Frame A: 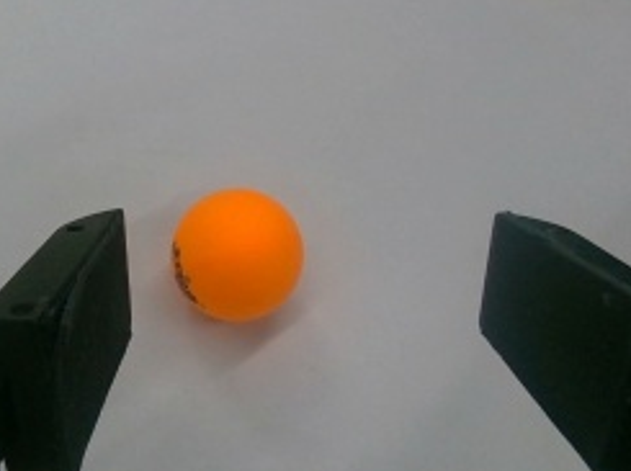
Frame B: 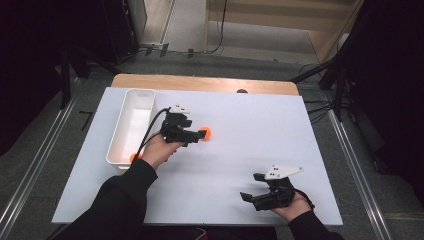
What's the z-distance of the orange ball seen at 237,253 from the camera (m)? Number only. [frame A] 0.158
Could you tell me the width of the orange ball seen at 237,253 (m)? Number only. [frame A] 0.039
